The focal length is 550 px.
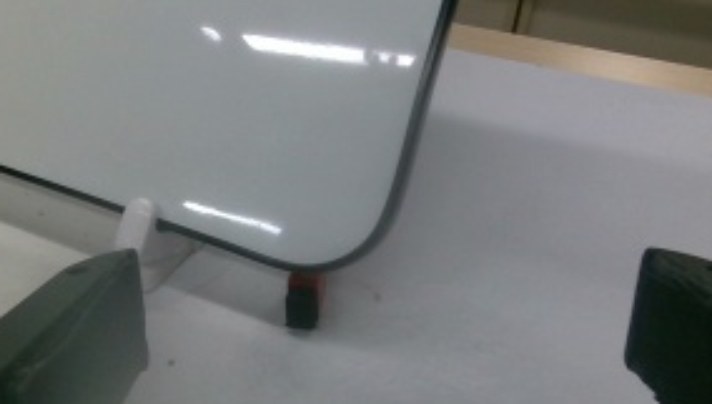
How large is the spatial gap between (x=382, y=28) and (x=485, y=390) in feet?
0.40

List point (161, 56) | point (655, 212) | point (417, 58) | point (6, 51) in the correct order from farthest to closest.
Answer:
1. point (655, 212)
2. point (6, 51)
3. point (161, 56)
4. point (417, 58)

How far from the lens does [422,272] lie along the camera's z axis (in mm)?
218

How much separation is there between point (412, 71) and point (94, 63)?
12.1 centimetres

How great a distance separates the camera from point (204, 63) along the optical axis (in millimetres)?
191

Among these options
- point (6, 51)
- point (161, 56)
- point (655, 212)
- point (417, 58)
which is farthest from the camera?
point (655, 212)

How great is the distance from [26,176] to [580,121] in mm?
279

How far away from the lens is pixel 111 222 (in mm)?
232

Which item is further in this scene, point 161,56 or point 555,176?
point 555,176

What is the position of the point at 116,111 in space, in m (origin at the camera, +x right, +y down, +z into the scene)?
(-0.089, -0.033, 0.200)

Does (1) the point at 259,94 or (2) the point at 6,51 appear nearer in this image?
(1) the point at 259,94

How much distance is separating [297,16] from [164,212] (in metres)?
0.08

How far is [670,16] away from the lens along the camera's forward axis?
4.288ft

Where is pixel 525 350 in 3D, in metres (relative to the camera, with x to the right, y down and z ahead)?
(0.059, 0.052, 0.191)

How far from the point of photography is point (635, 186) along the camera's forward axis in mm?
269

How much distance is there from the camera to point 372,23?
176 mm

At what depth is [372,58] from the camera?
6.91 inches

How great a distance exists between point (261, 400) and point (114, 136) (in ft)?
0.36

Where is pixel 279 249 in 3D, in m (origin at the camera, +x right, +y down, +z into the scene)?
(-0.026, 0.016, 0.180)

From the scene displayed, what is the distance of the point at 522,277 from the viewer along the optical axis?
0.716 feet

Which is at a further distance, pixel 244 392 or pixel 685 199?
pixel 685 199

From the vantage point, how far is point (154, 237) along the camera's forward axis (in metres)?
0.19

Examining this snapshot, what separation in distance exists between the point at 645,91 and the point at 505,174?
13.8 centimetres
